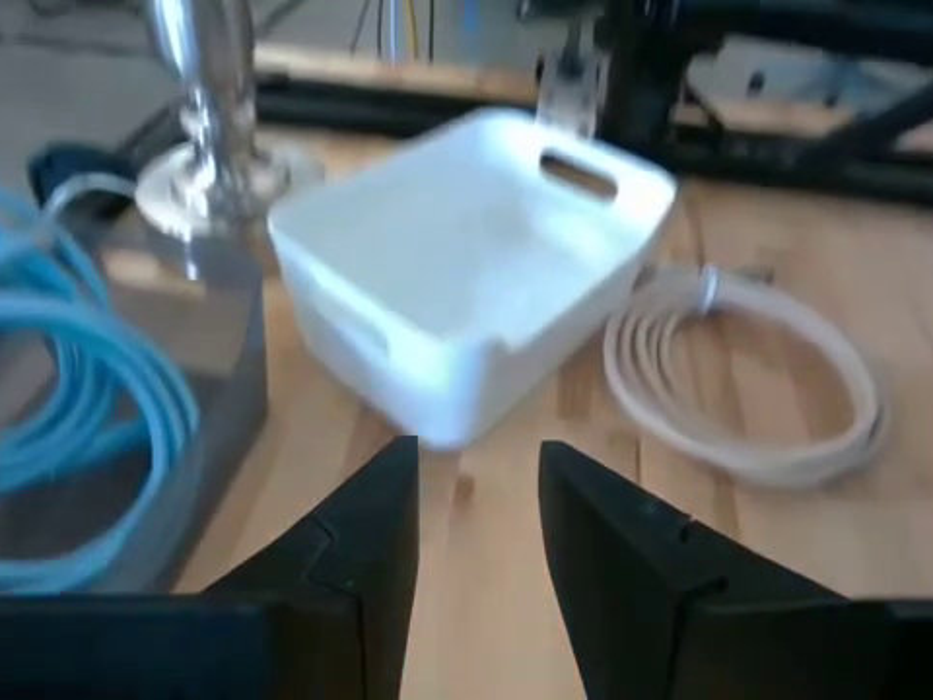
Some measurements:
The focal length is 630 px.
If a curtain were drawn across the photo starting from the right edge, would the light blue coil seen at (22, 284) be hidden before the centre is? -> No.
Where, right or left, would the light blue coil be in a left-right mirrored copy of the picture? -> Right.
